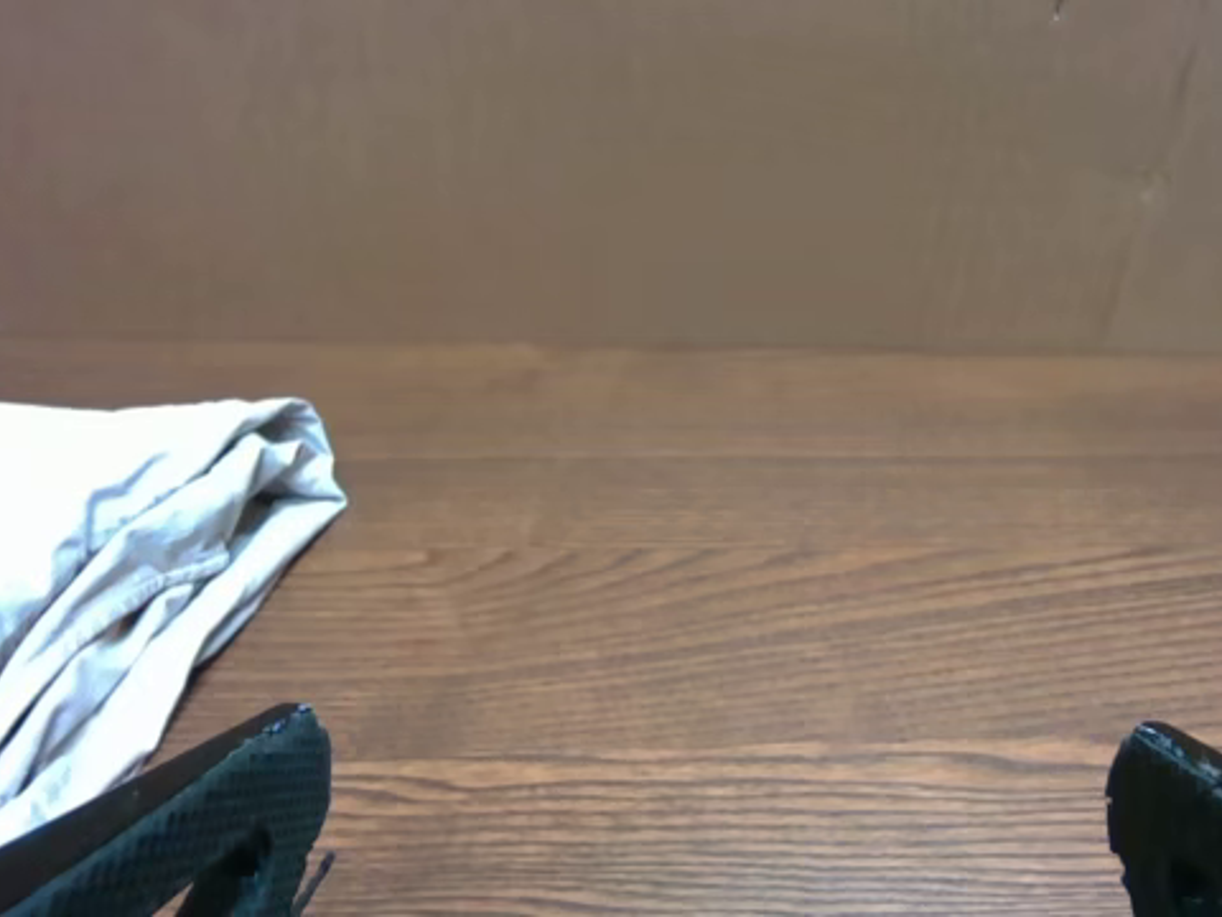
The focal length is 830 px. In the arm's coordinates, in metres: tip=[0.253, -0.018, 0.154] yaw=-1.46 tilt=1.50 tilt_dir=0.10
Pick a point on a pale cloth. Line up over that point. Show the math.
Pale cloth: pixel (115, 523)
Where the gripper would land: below the picture
Gap right in the picture ≈ -0.222 m
Gap up in the picture ≈ 0.190 m
Picture right, in the arm's axes = (cos(yaw), sin(yaw)) = (cos(-1.46), sin(-1.46)) = (0.111, -0.994)
Picture up, in the arm's axes = (-sin(yaw), cos(yaw)) = (0.994, 0.111)
Move = gap right × picture right + gap up × picture up = -0.222 × (0.111, -0.994) + 0.190 × (0.994, 0.111) = (0.164, 0.242) m
Goal = tip + move = (0.253, -0.018) + (0.164, 0.242) = (0.417, 0.224) m
Distance to move = √(0.164² + 0.242²) = 0.292 m
Lined up before moving (within 0.02 m)? 0.292 ≥ 0.02, so no
